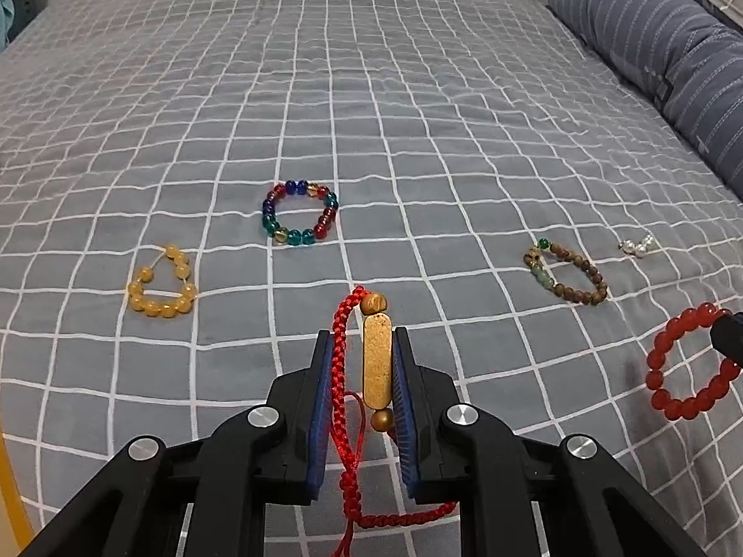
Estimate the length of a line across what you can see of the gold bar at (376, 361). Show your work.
Real size ≈ 2.8 cm
Endpoints: (376, 409), (377, 313)
Size in pixels = √((377 − 376)² + (409 − 313)²) = 96 px
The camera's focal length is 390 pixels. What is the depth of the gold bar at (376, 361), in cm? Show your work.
Depth = focal length × real size ÷ size in pixels = 390 × 2.8 ÷ 96 = 11.4 cm
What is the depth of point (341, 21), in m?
0.638
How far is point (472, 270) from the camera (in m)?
0.258
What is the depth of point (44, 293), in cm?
20.8
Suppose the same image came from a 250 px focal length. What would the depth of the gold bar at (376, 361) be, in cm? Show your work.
Depth = focal length × real size ÷ size in pixels = 250 × 2.8 ÷ 96 = 7.3 cm
